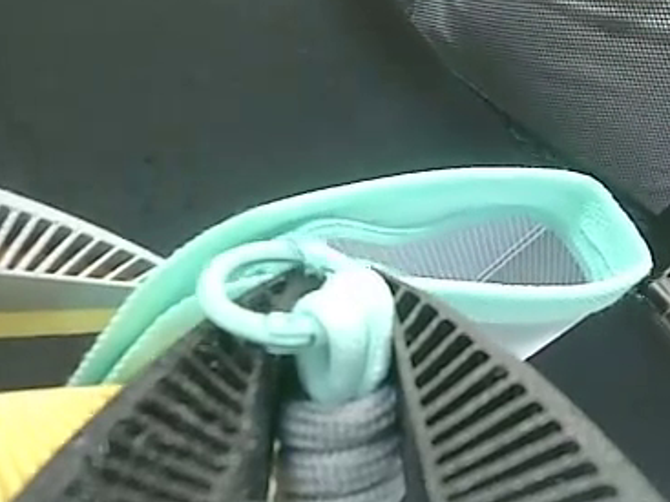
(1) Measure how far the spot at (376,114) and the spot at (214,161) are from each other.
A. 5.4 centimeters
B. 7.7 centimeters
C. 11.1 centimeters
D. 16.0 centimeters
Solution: C
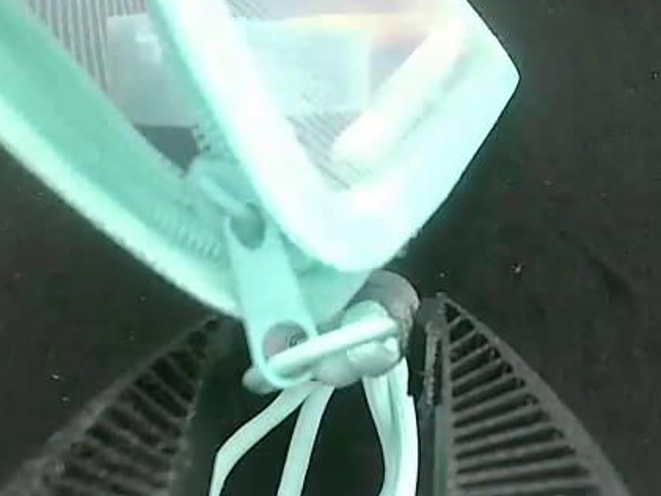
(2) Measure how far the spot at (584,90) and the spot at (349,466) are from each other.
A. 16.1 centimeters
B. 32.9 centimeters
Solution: A
